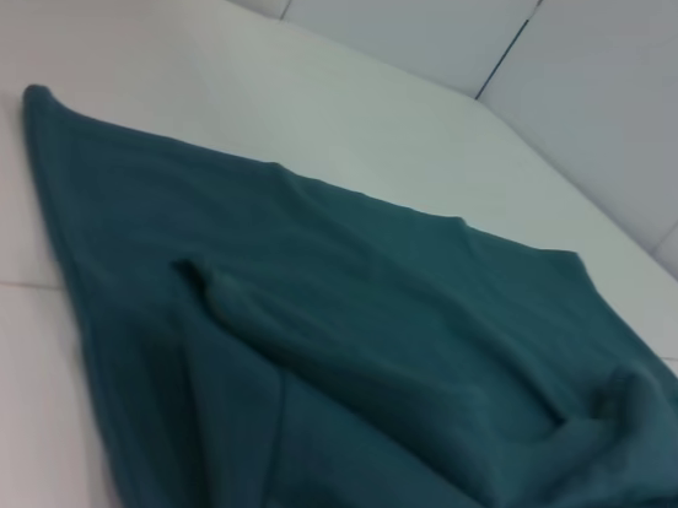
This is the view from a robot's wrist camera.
Which is the far one, the point at (69,20) or the point at (522,150)? That's the point at (522,150).
How far is the point at (359,264) to the point at (28,409)? That's roughly 0.262 meters.
Farther one, the point at (604,409) or the point at (28,409)? It's the point at (604,409).
